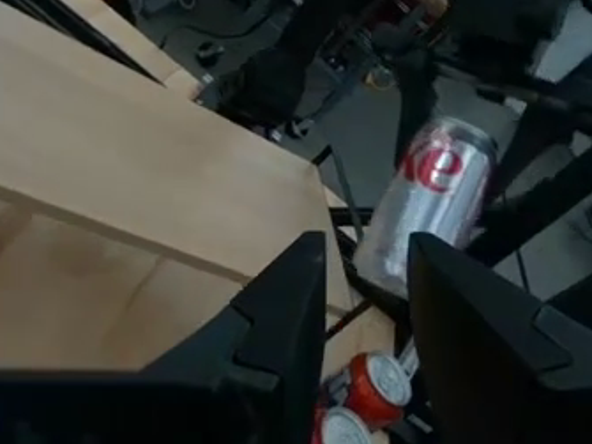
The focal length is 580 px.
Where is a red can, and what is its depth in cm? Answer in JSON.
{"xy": [371, 388], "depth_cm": 49.9}
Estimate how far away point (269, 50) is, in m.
0.700
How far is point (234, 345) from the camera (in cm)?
6.3
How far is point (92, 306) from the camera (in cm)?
50.9
